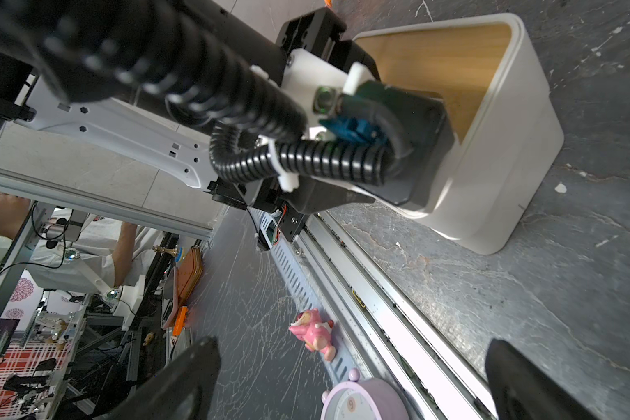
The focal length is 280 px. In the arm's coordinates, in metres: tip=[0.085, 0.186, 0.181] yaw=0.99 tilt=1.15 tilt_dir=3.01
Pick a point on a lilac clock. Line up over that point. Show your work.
Lilac clock: at (359, 412)
Going straight down, the gripper lands at: (517, 355)
Offset right in the image ≈ -0.134 m
Offset up in the image ≈ -0.042 m
Image right, in the arm's axes = (cos(yaw), sin(yaw)) = (cos(0.99), sin(0.99)) = (0.549, 0.836)
Image up, in the arm's axes = (-sin(yaw), cos(yaw)) = (-0.836, 0.549)
Move = offset right · image right + offset up · image up = -0.134 · (0.549, 0.836) + (-0.042) · (-0.836, 0.549) = (-0.038, -0.135) m
Goal = tip + move = (0.085, 0.186) + (-0.038, -0.135) = (0.047, 0.051) m
Distance to move = √((-0.038)² + (-0.135)²) = 0.140 m
Lined up already (within 0.02 m)? 0.140 ≥ 0.02, so no
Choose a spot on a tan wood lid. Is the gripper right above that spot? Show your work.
Tan wood lid: at (440, 60)
Going straight down, the gripper lands at: (517, 355)
Offset right in the image ≈ 0.029 m, ignoring height (the point only appears left of the landing spot because of the viewpoint)
Offset up in the image ≈ 0.162 m
Image right, in the arm's axes = (cos(yaw), sin(yaw)) = (cos(0.99), sin(0.99)) = (0.549, 0.836)
Image up, in the arm's axes = (-sin(yaw), cos(yaw)) = (-0.836, 0.549)
Move = offset right · image right + offset up · image up = 0.029 · (0.549, 0.836) + 0.162 · (-0.836, 0.549) = (-0.120, 0.113) m
Goal = tip + move = (0.085, 0.186) + (-0.120, 0.113) = (-0.035, 0.299) m
Distance to move = √((-0.120)² + 0.113²) = 0.165 m
Lined up (within 0.02 m)? 0.165 ≥ 0.02, so no
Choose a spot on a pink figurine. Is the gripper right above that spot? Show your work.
Pink figurine: at (313, 333)
Going straight down, the gripper lands at: (517, 355)
Offset right in the image ≈ -0.202 m
Offset up in the image ≈ 0.019 m
Image right, in the arm's axes = (cos(yaw), sin(yaw)) = (cos(0.99), sin(0.99)) = (0.549, 0.836)
Image up, in the arm's axes = (-sin(yaw), cos(yaw)) = (-0.836, 0.549)
Move = offset right · image right + offset up · image up = -0.202 · (0.549, 0.836) + 0.019 · (-0.836, 0.549) = (-0.127, -0.158) m
Goal = tip + move = (0.085, 0.186) + (-0.127, -0.158) = (-0.042, 0.028) m
Distance to move = √((-0.127)² + (-0.158)²) = 0.203 m
Lined up (within 0.02 m)? 0.203 ≥ 0.02, so no
